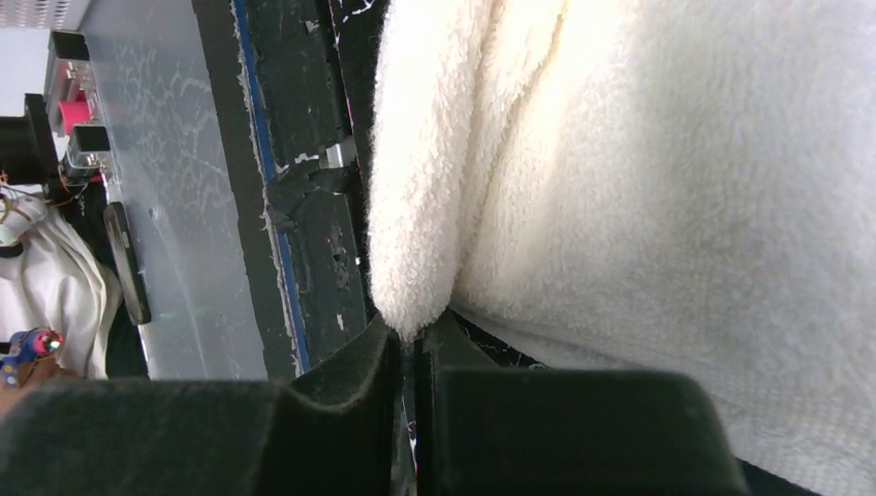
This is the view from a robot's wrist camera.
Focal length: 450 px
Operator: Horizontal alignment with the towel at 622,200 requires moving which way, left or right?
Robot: That's right.
